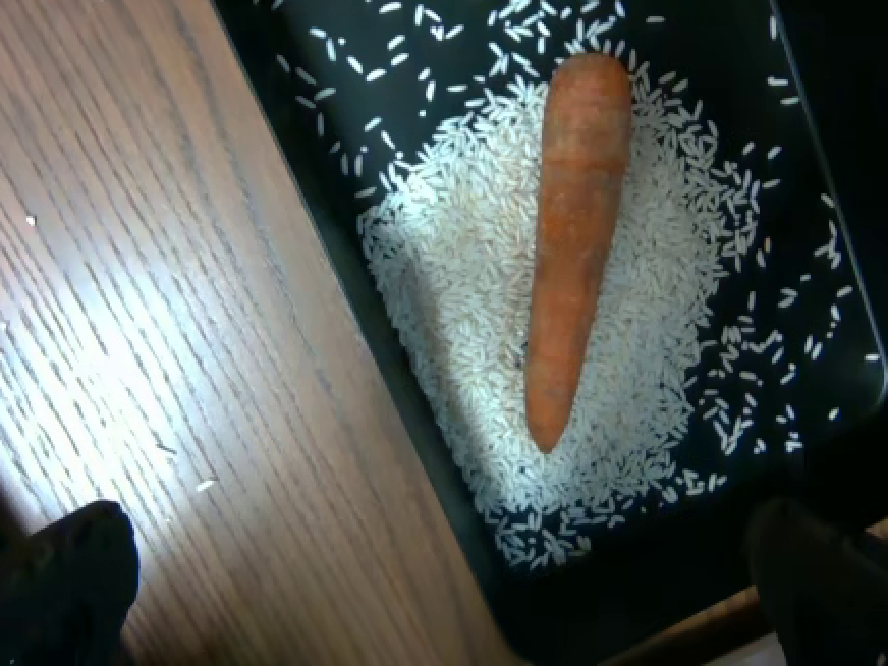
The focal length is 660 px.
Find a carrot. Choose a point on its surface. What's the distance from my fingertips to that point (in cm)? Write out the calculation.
Where the fingertips would meet: pixel (432, 534), depth: about 9.5 cm
Carrot: pixel (589, 104), depth: about 20.0 cm
Forward = object depth - fingertip depth = 20.0 - 9.5 = 10.5 cm
Right of the fingertips: about 4.7 cm
Down from the fingertips: about -9.3 cm
Distance = sqrt(forward^2 + right^2 + down^2) = sqrt(10.5^2 + 4.7^2 + (-9.3)^2) = 14.8 cm
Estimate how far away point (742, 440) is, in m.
0.25
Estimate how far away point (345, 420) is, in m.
0.23
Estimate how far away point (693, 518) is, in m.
0.25
